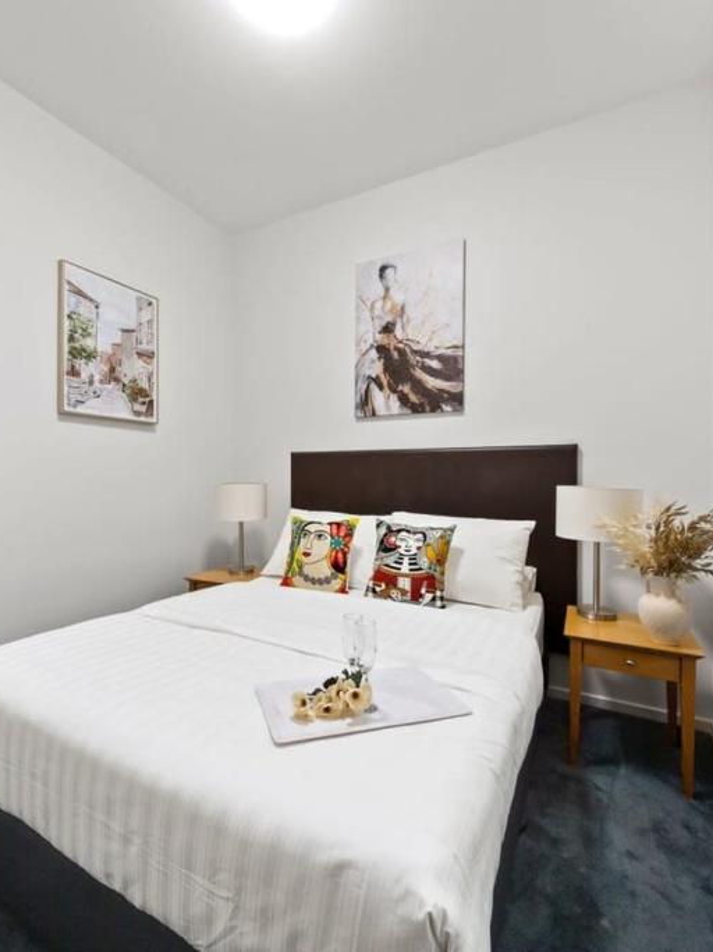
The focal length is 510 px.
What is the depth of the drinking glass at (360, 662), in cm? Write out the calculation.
Edges: (360, 613), (363, 712)
True size ~ 24.8 cm
Apparent size = sqrt((363 - 360)**2 + (712 - 613)**2) = 99 px
Distance from the camera = focal length * true size / apparent size = 510 * 24.8 / 99 = 127.8 cm
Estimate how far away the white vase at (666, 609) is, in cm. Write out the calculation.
Edges: (662, 577), (662, 640)
True size ~ 24.3 cm
Apparent size = 640 - 577 = 63 px
Distance from the camera = focal length * true size / apparent size = 510 * 24.3 / 63 = 196.7 cm
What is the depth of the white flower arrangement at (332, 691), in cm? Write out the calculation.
Edges: (292, 703), (371, 688)
True size ~ 18.6 cm
Apparent size = sqrt((371 - 292)**2 + (703 - 688)**2) = 80 px
Distance from the camera = focal length * true size / apparent size = 510 * 18.6 / 80 = 118.6 cm
